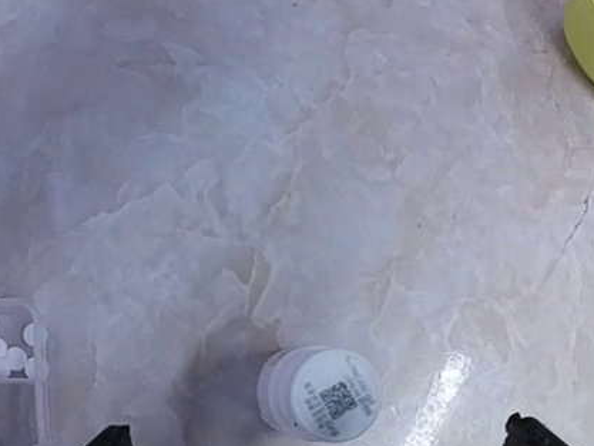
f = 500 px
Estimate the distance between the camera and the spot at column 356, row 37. 24.1 centimetres from the camera.
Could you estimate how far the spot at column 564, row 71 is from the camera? Its depth is about 27.3 centimetres.
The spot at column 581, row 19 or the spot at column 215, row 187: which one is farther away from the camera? It's the spot at column 581, row 19.
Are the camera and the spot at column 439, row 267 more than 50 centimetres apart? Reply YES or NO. NO
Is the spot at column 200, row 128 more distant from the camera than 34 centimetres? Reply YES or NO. NO
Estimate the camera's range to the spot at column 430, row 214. Depth: 21.0 centimetres.
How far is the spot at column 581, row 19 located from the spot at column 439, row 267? Close to 17.9 centimetres.
